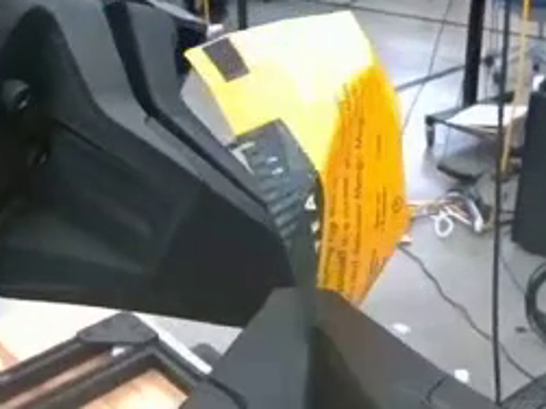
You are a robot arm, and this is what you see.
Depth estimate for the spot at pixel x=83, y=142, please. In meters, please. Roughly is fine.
0.13 meters.

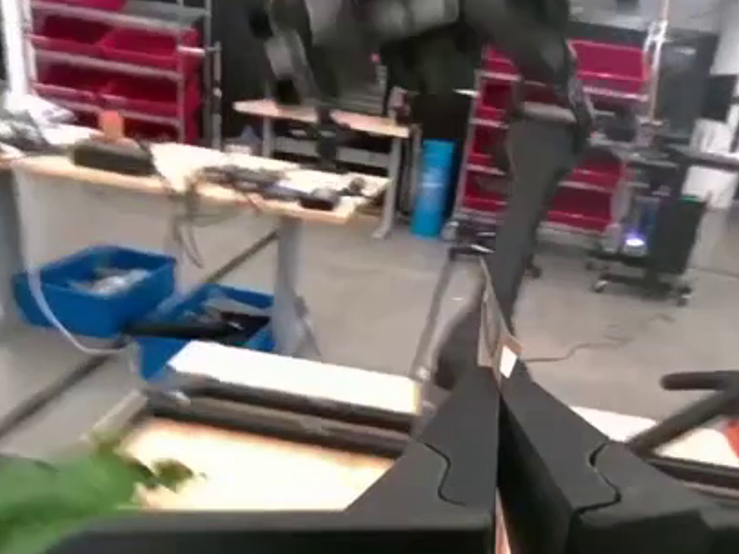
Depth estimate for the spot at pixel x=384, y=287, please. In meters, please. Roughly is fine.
3.54 meters.

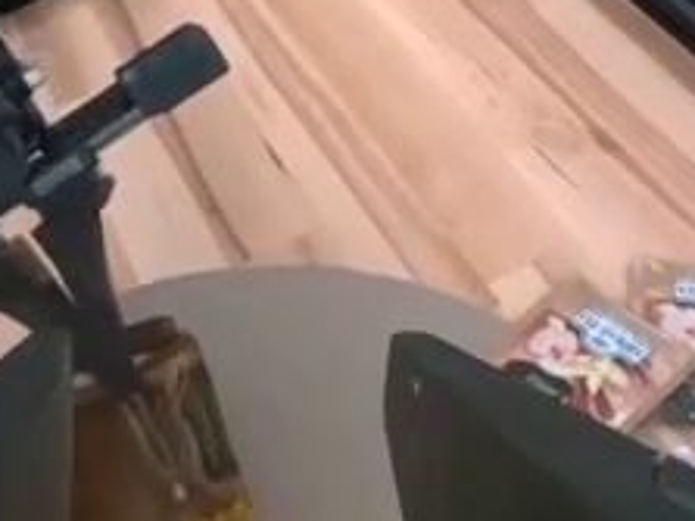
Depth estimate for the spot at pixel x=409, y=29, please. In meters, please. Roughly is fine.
0.56 meters.

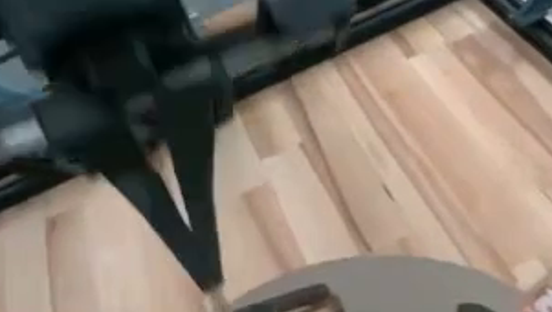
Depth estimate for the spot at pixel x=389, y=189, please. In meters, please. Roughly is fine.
0.52 meters.

